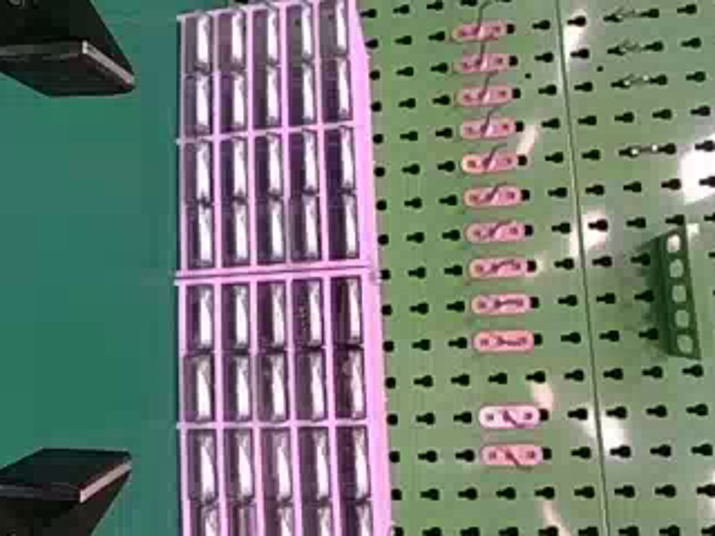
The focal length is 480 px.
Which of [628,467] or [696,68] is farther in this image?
[696,68]

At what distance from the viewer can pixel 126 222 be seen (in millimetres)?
481

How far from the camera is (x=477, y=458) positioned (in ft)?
2.076

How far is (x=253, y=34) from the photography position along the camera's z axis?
57.6cm

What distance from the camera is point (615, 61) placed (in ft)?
2.191

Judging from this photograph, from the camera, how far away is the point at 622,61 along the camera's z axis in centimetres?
66.7

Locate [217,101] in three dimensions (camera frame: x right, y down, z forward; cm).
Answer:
(-16.4, -19.7, 57.3)

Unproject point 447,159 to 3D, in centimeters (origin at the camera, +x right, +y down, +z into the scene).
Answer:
(12.9, -15.4, 68.5)

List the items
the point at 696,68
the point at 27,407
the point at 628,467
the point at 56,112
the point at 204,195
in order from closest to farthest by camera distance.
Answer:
the point at 27,407 < the point at 56,112 < the point at 204,195 < the point at 628,467 < the point at 696,68

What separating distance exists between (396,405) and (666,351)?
0.361 metres

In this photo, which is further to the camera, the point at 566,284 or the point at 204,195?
the point at 566,284

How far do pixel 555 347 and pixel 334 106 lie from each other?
1.378ft

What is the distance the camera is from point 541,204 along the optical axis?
66.0cm

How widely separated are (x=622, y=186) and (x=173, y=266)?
1.939 feet

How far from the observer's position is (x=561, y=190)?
0.665 m

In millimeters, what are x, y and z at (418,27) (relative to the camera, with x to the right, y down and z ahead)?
(92, -357, 714)

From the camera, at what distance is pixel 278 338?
528mm

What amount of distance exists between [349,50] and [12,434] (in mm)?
488

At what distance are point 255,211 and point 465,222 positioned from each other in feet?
0.958

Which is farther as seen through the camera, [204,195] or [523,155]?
[523,155]

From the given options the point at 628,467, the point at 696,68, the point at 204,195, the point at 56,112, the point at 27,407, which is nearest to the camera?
the point at 27,407

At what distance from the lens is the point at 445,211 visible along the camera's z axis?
2.223ft

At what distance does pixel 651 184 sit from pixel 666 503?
16.38 inches
